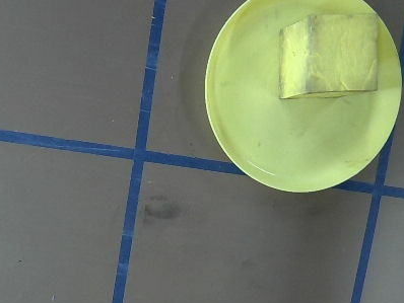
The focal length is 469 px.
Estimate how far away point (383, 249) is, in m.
0.469
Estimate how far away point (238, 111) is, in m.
0.425
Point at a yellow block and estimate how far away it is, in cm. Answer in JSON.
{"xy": [328, 55], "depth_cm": 37.1}
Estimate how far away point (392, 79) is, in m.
0.429
